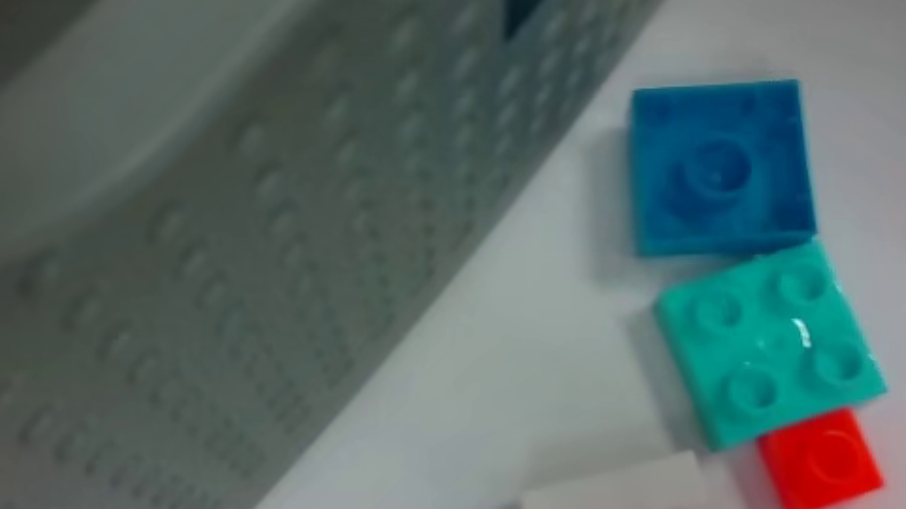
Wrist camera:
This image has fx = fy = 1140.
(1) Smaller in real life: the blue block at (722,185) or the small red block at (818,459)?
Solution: The small red block
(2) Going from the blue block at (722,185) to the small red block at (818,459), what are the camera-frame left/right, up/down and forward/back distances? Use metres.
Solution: Right 0.012 m / down 0.051 m / back 0.016 m
